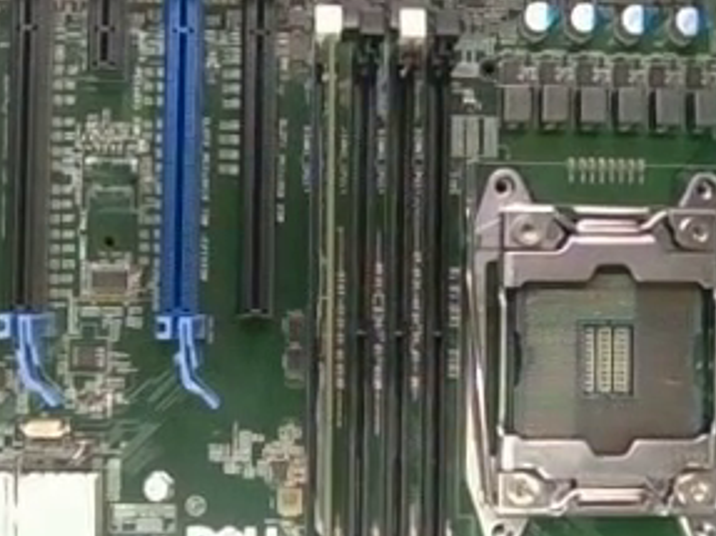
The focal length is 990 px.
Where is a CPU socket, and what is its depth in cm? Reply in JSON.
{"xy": [609, 387], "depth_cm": 26.8}
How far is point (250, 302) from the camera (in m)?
0.266
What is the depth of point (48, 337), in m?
0.267
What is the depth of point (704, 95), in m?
0.268
